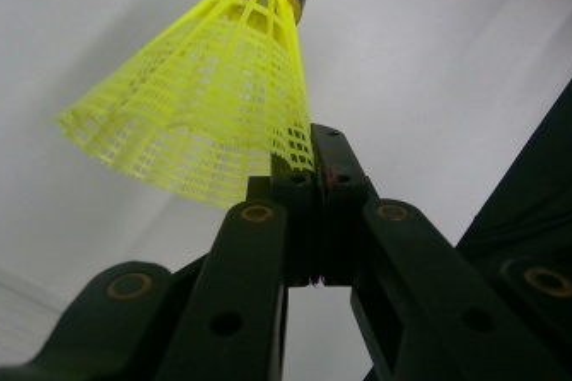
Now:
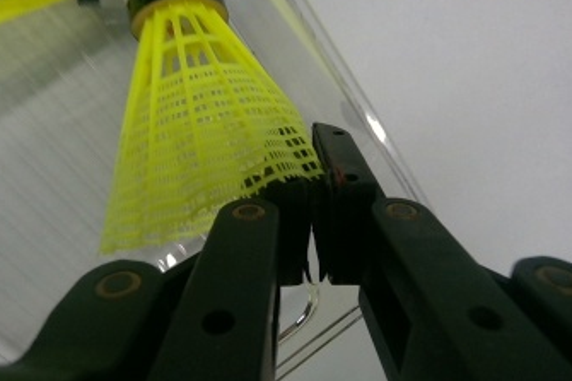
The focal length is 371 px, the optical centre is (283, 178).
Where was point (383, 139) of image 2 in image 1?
hidden
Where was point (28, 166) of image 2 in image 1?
out of view
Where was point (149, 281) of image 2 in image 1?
on the gripper
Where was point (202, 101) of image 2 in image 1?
moved
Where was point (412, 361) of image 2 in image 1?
on the gripper
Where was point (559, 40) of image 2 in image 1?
hidden
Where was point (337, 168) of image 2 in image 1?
on the gripper
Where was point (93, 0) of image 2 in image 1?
out of view
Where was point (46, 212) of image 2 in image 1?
out of view
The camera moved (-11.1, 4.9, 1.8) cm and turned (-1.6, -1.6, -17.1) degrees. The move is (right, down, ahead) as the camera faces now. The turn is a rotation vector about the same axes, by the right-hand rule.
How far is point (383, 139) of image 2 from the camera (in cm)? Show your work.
In image 1: hidden, so can't triangulate
Depth by eye ≈ 16.3 cm
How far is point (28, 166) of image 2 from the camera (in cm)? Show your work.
In image 1: out of view, so can't triangulate
Depth by eye ≈ 13.4 cm
